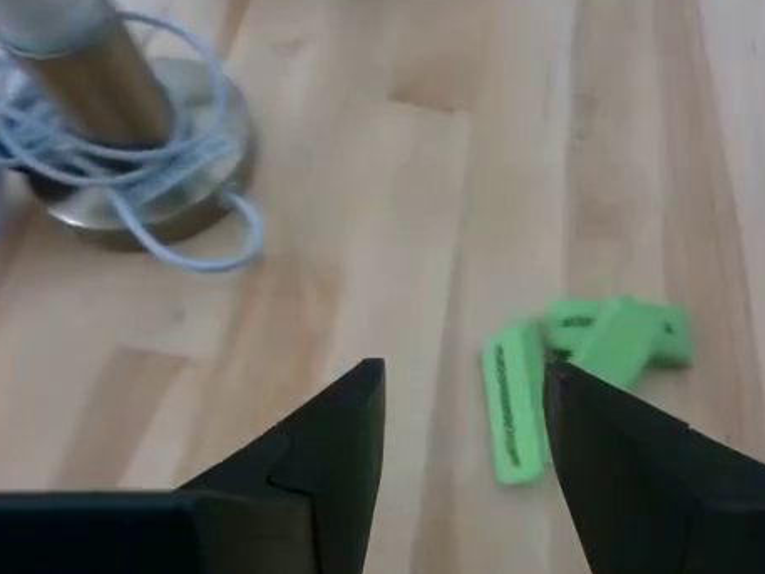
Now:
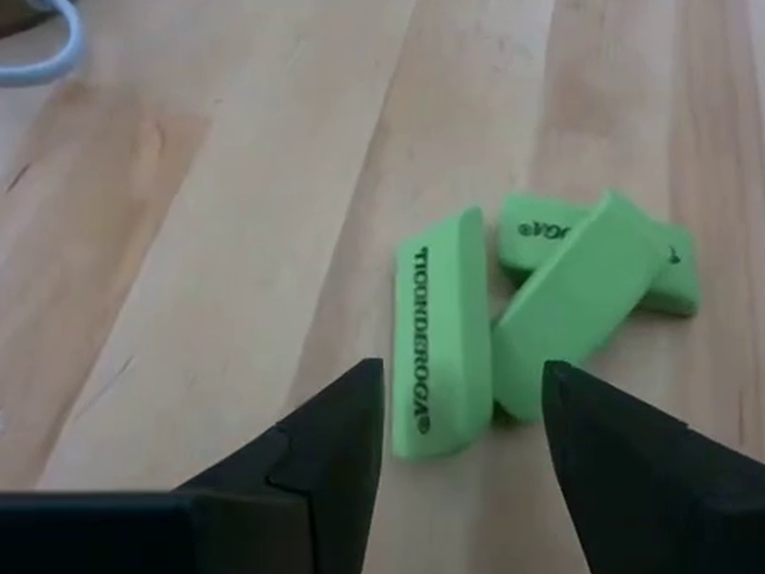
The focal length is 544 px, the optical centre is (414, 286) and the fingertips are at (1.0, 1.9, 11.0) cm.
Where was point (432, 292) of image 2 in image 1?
[508, 374]
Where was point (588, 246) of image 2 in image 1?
[609, 329]
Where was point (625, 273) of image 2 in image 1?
[635, 344]
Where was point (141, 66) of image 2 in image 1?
[298, 237]
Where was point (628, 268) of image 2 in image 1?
[637, 340]
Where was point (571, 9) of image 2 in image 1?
[582, 139]
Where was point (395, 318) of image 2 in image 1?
[487, 394]
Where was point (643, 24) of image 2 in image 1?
[636, 140]
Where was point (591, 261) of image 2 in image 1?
[612, 339]
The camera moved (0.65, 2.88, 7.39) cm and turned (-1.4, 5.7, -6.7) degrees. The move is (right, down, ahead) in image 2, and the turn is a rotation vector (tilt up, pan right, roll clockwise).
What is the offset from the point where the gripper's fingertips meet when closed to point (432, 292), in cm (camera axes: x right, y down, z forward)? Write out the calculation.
Match in image 1: (508, 374)
Lens distortion: small
Corrected for the turn = (508, 374) rotated by (1.4, -5.7, 6.7) degrees = (443, 367)
Disparity in y = 367 - 292 = 75 px
Pixels from centre = 367 - 286 = 81 px
Depth = (focal length × move down - pixels from centre × move ahead) / disparity = (544 × 2.88 - 81 × 7.39) / 75 = (1566.72 - 598.59) / 75 = 968.13 / 75 = 12.9 cm
Right of the camera = (x - centre x) × depth / focal length = (432 - 414) × 12.9 / 544 = 0.4 cm
Down from the camera = (y - centre y) × depth / focal length = (292 - 286) × 12.9 / 544 = 0.1 cm
From the fingertips = (right, down, depth) - fingertips = (0.4, 0.1, 12.9) - (1.0, 1.9, 11.0) = (-0.6, -1.8, 1.9) cm
Would the fingertips close on that exact spot? no
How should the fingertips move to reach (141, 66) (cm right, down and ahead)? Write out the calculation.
Match in image 1: (298, 237)
Lens distortion: small
Corrected for the turn = (298, 237) rotated by (1.4, -5.7, 6.7) degrees = (247, 205)
Disparity in y = 205 - 66 = 139 px
Pixels from centre = 205 - 286 = -81 px
Depth = (focal length × move down - pixels from centre × move ahead) / disparity = (544 × 2.88 - (-81) × 7.39) / 139 = (1566.72 - (-598.59)) / 139 = 2165.31 / 139 = 15.6 cm
Right of the camera = (x - centre x) × depth / focal length = (141 - 414) × 15.6 / 544 = -7.8 cm
Down from the camera = (y - centre y) × depth / focal length = (66 - 286) × 15.6 / 544 = -6.3 cm
From the fingertips = (right, down, depth) - fingertips = (-7.8, -6.3, 15.6) - (1.0, 1.9, 11.0) = (-8.8, -8.2, 4.6) cm
Would the fingertips close on that exact spot? no
